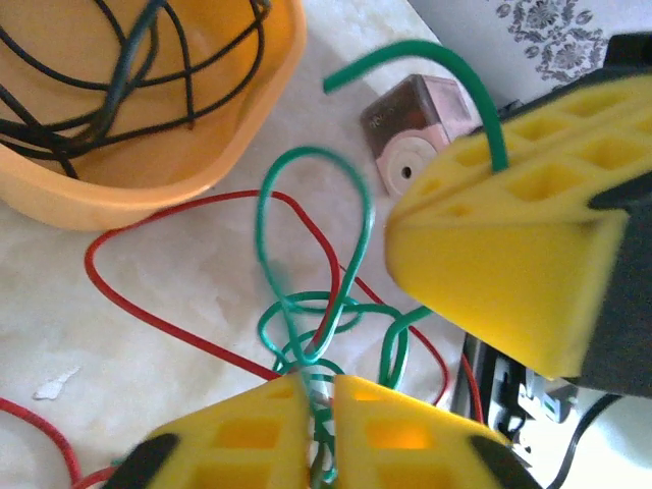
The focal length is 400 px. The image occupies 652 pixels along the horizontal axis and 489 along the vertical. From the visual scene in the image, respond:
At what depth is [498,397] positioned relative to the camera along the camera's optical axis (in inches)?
11.89

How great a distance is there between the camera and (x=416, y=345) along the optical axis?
0.270m

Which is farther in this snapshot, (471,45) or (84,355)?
(471,45)

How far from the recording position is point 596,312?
0.064m

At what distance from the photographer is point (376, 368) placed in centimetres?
24.4

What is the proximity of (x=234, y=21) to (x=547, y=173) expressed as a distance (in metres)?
0.196

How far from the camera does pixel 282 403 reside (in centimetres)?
7.5

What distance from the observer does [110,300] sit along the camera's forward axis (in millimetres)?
167

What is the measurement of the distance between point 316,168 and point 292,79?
0.065 metres

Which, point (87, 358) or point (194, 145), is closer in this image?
point (87, 358)

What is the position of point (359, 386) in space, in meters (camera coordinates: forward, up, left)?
(0.083, -0.029, -0.008)

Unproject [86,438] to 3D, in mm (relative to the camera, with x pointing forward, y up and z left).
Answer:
(149, -72, 88)

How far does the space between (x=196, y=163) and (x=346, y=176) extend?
111mm

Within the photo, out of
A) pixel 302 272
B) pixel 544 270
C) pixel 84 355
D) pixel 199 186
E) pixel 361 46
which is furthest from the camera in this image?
pixel 361 46

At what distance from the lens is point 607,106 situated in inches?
3.25

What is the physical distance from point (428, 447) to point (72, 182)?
0.109 m

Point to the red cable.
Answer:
[205, 199]

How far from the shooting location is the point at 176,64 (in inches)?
8.37
